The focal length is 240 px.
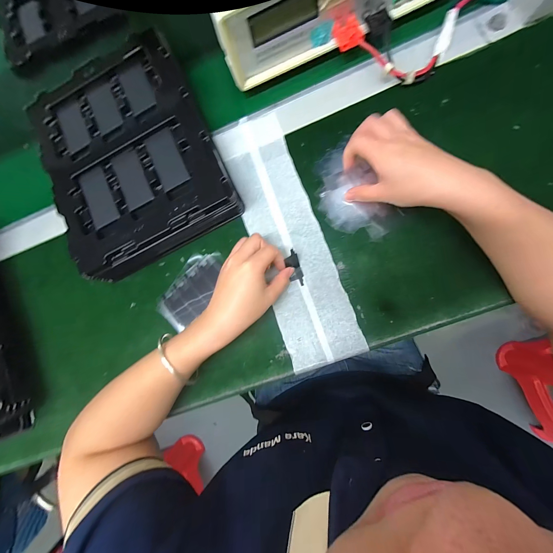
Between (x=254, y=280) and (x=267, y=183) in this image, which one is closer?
(x=254, y=280)

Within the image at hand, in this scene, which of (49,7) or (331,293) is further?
(49,7)

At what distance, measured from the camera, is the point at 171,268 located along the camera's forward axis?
331 mm

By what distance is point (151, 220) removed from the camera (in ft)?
0.930

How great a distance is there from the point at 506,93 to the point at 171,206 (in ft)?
1.363

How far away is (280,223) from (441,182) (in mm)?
175

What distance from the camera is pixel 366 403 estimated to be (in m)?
0.290

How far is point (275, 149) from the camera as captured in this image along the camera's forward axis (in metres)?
0.320

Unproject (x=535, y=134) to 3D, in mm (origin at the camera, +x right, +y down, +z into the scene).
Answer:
(295, -162, 269)

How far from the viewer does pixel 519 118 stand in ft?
0.904

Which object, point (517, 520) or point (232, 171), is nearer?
point (517, 520)

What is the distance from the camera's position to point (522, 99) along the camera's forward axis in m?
0.272

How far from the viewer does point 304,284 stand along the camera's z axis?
0.299 m

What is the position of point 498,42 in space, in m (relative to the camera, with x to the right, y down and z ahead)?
(0.271, -0.286, 0.289)

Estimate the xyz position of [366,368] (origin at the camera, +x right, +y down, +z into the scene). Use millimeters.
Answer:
(166, 171, 439)

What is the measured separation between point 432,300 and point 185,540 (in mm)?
313

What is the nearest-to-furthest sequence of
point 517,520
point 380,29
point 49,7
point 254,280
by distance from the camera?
point 517,520, point 254,280, point 380,29, point 49,7

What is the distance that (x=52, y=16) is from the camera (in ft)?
1.282

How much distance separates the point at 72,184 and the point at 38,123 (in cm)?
10.8

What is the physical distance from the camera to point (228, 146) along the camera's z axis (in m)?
0.329

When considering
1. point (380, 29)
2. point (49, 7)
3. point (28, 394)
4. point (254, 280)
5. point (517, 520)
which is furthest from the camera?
point (49, 7)

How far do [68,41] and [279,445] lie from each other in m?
0.667

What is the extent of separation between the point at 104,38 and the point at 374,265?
1.822ft
